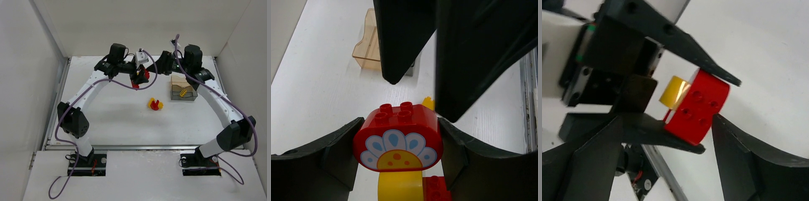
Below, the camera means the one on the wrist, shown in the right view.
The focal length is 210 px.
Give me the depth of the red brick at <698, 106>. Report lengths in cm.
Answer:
Approximately 17.4 centimetres
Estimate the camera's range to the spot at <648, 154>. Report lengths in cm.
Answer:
Approximately 66.0 centimetres
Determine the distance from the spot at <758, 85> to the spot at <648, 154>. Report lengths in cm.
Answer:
Approximately 38.3 centimetres
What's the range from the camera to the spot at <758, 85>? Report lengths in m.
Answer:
Approximately 0.466 metres
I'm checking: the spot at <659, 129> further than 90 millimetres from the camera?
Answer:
Yes
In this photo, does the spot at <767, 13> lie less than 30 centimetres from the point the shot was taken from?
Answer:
No
